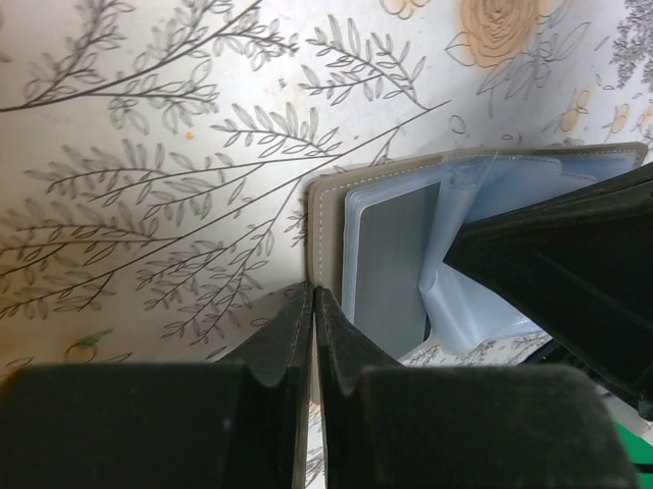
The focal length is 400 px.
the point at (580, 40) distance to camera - 6.6in
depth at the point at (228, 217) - 4.8in
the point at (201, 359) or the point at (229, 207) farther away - The point at (201, 359)
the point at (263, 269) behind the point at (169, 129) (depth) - 1.4in
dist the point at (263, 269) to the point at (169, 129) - 2.2in
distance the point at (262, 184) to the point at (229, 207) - 0.5in
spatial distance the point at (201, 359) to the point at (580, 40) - 7.9in
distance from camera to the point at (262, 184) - 4.8in
